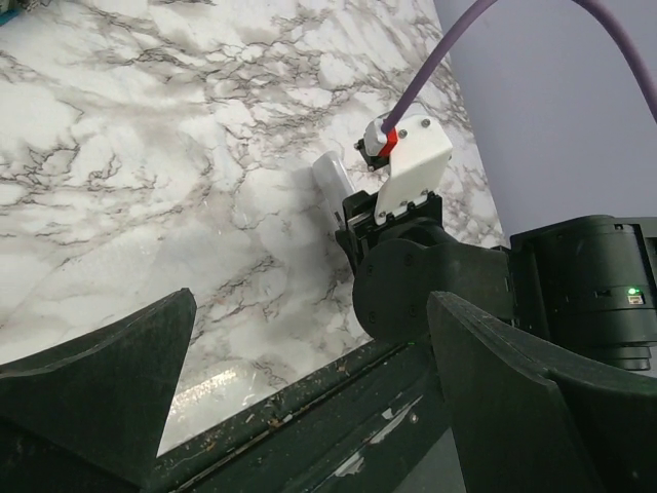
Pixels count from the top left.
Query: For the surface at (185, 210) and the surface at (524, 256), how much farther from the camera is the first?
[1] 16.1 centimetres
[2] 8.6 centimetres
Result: [2] 8.6 centimetres
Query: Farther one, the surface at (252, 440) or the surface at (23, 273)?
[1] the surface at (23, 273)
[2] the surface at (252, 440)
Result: [2] the surface at (252, 440)
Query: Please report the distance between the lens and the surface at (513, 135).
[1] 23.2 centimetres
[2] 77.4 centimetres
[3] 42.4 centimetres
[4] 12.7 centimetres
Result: [2] 77.4 centimetres
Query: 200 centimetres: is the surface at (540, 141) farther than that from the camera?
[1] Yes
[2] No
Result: [2] No
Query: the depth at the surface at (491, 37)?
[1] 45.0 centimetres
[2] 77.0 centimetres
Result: [2] 77.0 centimetres
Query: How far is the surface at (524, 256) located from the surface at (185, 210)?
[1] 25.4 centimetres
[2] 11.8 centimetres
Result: [1] 25.4 centimetres
